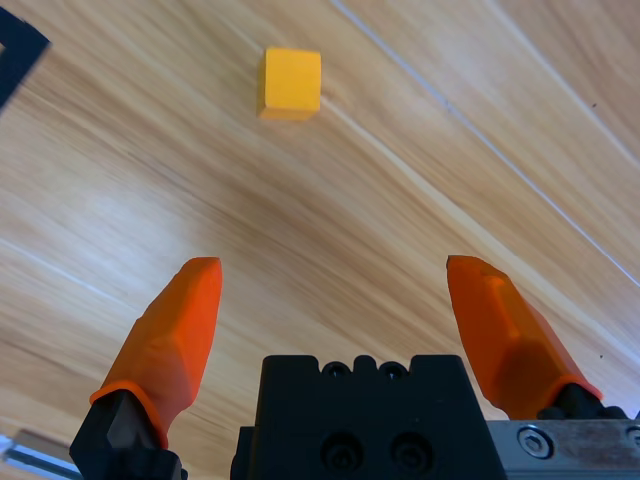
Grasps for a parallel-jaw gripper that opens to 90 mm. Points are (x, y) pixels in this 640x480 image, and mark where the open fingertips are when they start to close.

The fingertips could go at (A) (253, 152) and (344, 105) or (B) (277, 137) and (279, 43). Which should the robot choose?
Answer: B

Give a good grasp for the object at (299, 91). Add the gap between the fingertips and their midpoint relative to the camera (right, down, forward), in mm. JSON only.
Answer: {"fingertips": [[245, 86], [323, 95]], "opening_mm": 60, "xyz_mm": [-26, -117, 291]}

